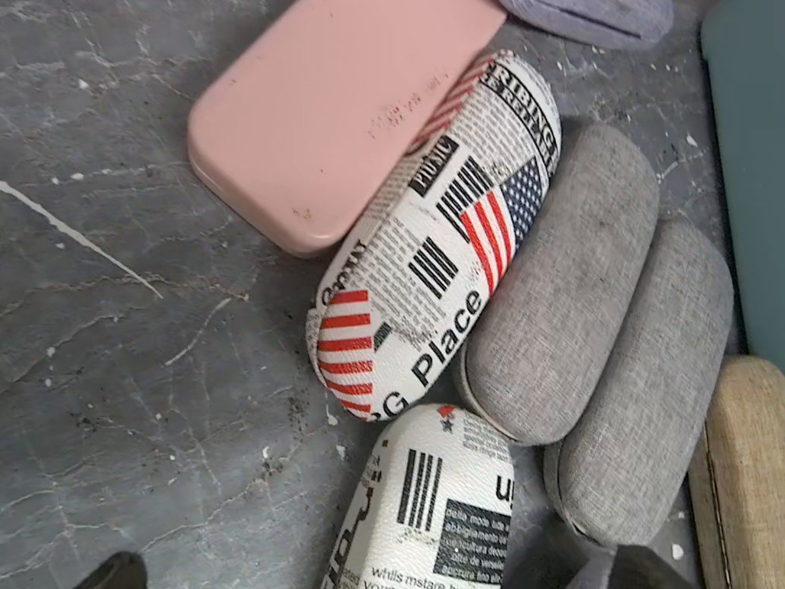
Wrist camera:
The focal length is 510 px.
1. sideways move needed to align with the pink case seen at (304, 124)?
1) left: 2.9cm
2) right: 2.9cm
1
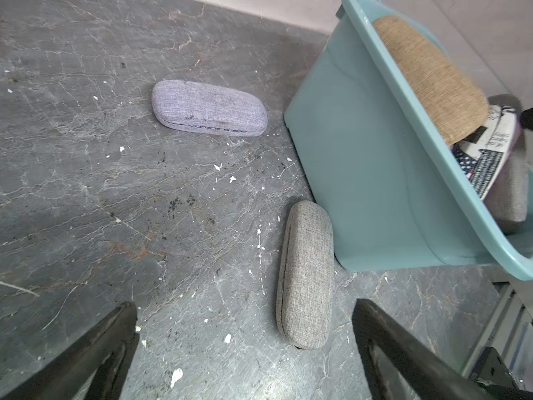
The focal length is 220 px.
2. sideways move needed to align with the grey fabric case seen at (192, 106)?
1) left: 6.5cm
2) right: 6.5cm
1
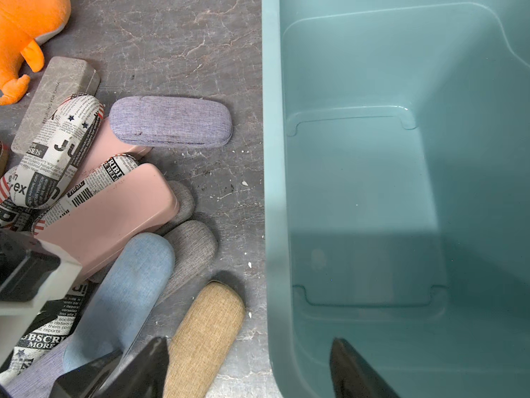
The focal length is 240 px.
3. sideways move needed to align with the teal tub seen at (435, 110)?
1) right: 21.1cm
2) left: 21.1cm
1
